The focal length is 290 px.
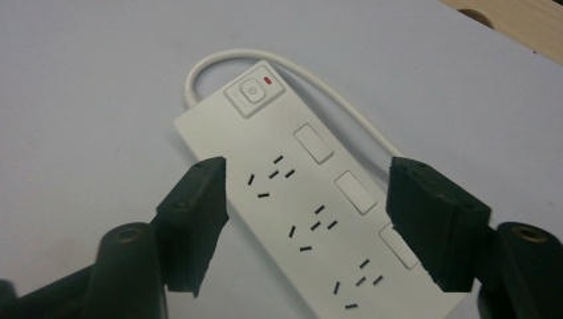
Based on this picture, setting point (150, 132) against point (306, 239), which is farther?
point (150, 132)

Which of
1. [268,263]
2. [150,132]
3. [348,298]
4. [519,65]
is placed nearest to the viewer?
[348,298]

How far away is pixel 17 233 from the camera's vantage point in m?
0.208

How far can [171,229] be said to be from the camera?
68mm

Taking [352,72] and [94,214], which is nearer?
[94,214]

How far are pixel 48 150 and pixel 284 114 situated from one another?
188mm

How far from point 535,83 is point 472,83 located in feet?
0.180

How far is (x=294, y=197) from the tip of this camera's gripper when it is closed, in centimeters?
8.3

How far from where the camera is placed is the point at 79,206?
8.41 inches

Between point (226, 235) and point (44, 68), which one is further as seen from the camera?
point (44, 68)

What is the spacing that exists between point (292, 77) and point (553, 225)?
22.9 centimetres

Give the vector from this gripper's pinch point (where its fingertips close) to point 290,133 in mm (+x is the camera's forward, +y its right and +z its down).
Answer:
(92, -2, -25)

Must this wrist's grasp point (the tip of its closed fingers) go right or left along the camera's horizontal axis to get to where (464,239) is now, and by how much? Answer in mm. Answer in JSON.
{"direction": "right", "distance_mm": 35}

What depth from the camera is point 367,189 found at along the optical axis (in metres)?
0.194

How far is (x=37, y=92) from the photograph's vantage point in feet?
0.780

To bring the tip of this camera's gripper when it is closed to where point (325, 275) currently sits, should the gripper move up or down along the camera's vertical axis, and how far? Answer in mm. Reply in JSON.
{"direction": "down", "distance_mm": 67}

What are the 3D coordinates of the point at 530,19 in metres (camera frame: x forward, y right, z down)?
(0.263, 0.229, -0.128)

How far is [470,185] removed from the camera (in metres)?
0.222

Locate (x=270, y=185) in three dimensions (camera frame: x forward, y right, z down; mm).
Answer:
(195, -7, 18)

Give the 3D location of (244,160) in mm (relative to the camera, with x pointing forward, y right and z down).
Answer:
(199, -25, 1)

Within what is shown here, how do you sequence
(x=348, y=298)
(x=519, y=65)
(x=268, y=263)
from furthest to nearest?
(x=519, y=65), (x=268, y=263), (x=348, y=298)

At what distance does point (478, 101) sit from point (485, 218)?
22.0 cm

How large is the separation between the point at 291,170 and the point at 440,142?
127 millimetres

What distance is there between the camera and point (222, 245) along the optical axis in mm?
208

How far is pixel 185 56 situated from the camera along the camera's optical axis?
248 millimetres

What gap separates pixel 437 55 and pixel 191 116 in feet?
0.706

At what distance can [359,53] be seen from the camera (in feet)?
0.825
